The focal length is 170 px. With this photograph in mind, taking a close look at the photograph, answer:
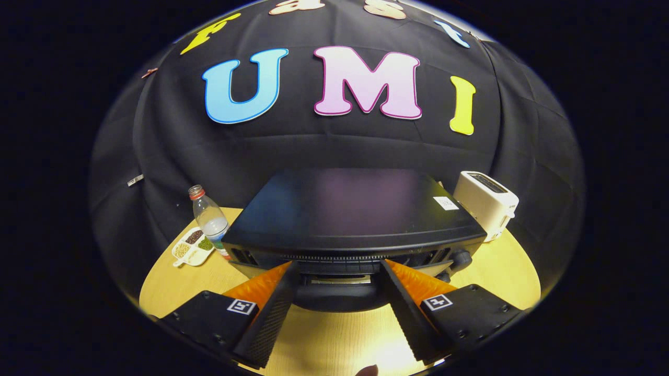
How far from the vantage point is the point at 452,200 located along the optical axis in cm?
20.8

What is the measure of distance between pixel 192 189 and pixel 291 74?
0.42m

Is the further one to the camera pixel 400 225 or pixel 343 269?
pixel 400 225

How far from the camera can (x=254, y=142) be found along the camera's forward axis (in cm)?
43.6

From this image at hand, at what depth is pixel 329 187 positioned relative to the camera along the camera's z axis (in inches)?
9.43

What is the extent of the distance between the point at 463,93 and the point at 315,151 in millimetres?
626

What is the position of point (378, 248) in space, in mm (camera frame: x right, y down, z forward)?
(33, 52, 135)

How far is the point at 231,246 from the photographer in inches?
5.35

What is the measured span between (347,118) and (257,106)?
0.26 meters

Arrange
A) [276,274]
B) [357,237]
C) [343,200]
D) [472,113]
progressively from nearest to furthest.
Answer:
[276,274], [357,237], [343,200], [472,113]

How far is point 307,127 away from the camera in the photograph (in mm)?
438

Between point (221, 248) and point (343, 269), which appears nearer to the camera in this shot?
point (343, 269)

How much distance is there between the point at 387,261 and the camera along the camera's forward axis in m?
0.14

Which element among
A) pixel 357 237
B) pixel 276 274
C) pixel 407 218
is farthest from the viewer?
pixel 407 218

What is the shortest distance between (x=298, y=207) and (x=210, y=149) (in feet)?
1.55

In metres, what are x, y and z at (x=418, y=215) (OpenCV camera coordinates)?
(0.089, 0.027, 0.177)

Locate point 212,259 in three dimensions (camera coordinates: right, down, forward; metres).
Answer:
(-0.300, 0.175, 0.296)

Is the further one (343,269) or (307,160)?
(307,160)

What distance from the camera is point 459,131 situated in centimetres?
47.5

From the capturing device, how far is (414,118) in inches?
17.68

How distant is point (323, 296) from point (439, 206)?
18.1 cm

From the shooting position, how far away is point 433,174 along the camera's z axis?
54.5 centimetres

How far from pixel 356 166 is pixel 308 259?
0.41 m
